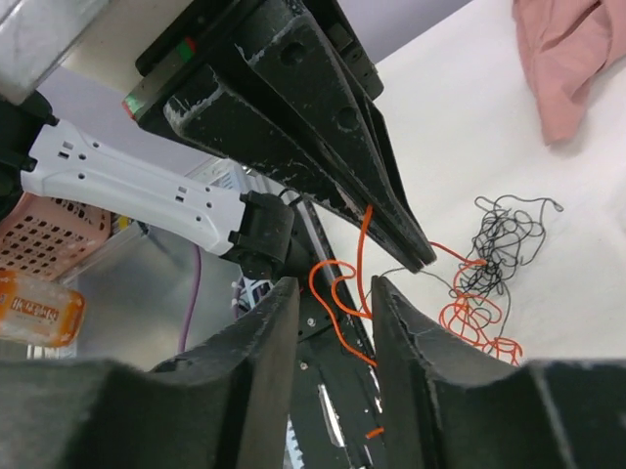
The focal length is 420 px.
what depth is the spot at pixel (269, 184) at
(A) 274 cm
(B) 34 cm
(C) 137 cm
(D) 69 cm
D
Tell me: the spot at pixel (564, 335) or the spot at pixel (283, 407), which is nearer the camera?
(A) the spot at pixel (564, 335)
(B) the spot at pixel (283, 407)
B
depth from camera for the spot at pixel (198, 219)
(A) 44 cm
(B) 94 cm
A
